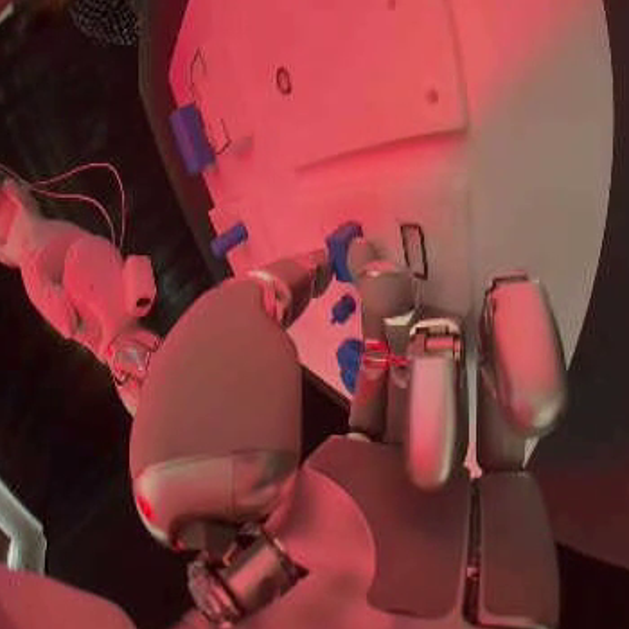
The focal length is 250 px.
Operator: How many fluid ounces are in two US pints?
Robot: 32 fluid ounces
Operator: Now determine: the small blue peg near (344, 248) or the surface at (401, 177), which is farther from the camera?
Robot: Looks like the small blue peg near (344, 248).
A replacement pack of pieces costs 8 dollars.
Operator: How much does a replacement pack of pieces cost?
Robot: 8 dollars
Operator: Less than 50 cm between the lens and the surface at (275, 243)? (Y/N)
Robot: Y
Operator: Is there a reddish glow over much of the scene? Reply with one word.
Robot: Yes
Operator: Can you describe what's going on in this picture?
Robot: A robotic hand with bulky, jointed fingers is reaching over a pale board, with its fingertips near a blue piece. Several other blue pieces are nearby, and part of another robotic hand or arm shows at the left. Reddish light covers much of the scene against a dark background.
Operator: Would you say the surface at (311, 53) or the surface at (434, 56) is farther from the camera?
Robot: The surface at (311, 53), it's more distant.
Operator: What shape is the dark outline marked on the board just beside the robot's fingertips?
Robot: A narrow rectangle
